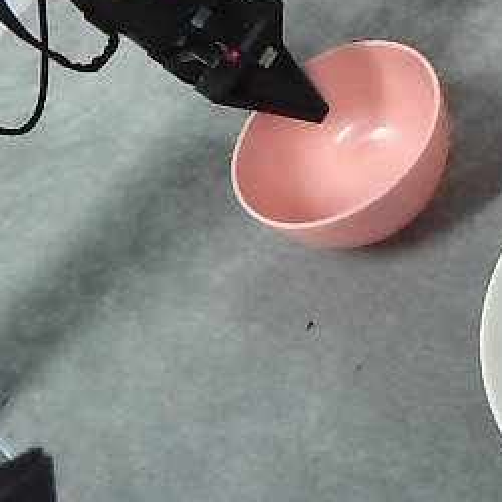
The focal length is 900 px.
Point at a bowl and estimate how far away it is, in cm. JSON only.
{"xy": [340, 181], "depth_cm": 51.6}
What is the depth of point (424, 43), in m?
0.554
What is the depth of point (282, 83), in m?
0.472
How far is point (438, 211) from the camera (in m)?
0.478
